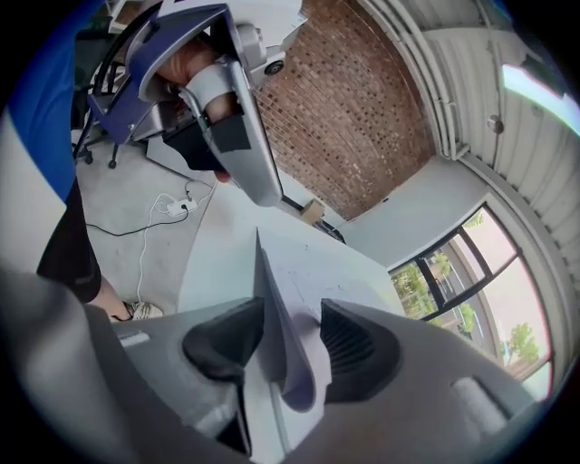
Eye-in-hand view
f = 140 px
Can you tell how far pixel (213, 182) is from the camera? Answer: The camera sees pixel (213, 182) at a depth of 1.265 m.
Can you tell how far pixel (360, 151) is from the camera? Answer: The camera sees pixel (360, 151) at a depth of 1.602 m.
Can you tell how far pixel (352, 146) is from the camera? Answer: The camera sees pixel (352, 146) at a depth of 1.544 m.
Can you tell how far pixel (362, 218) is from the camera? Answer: The camera sees pixel (362, 218) at a depth of 2.513 m.
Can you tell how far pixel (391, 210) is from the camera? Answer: The camera sees pixel (391, 210) at a depth of 2.097 m.
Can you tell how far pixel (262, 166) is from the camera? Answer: The camera sees pixel (262, 166) at a depth of 0.092 m.
